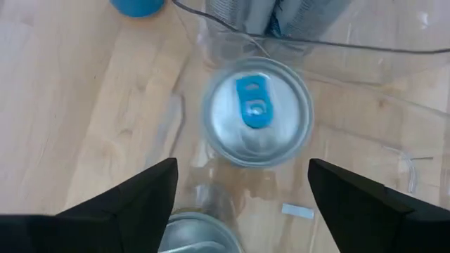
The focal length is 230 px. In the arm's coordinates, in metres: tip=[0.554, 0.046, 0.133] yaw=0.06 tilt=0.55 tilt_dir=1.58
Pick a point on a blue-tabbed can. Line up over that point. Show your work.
Blue-tabbed can: at (256, 112)
Where the gripper would land: (247, 168)
Error right in the picture: about 0.003 m
Error up in the picture: about 0.025 m
Picture right, in the arm's axes = (cos(yaw), sin(yaw)) = (cos(0.06), sin(0.06)) = (0.998, 0.060)
Picture up, in the arm's axes = (-sin(yaw), cos(yaw)) = (-0.060, 0.998)
Move = error right * picture right + error up * picture up = 0.003 * (0.998, 0.060) + 0.025 * (-0.060, 0.998) = (0.001, 0.025) m
New position = tip + move = (0.554, 0.046) + (0.001, 0.025) = (0.555, 0.071) m
Length of the move = sqrt(0.001^2 + 0.025^2) = 0.025 m
Lined up already (within 0.02 m)? 0.025 >= 0.02, so no
